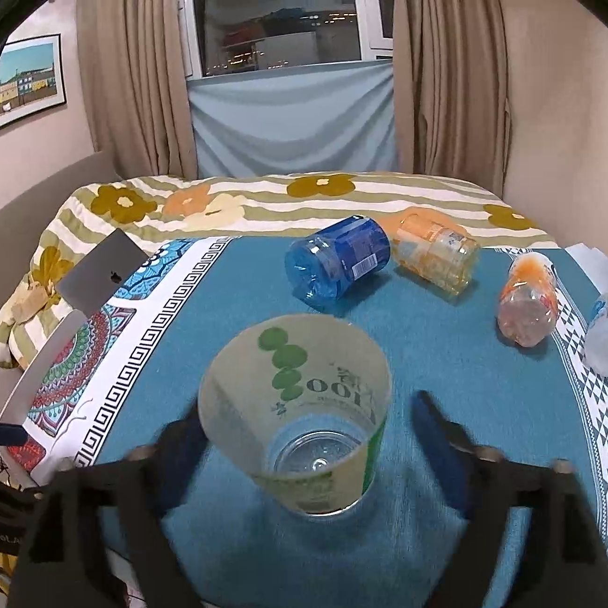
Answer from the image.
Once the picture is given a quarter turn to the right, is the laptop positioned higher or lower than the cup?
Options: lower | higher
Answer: higher
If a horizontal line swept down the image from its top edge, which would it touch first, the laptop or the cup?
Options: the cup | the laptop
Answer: the laptop
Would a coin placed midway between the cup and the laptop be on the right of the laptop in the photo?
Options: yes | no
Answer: yes
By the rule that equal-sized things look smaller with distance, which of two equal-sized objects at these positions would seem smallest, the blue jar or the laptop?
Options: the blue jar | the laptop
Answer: the laptop
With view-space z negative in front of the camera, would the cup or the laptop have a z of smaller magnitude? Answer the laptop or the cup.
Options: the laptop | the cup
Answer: the cup
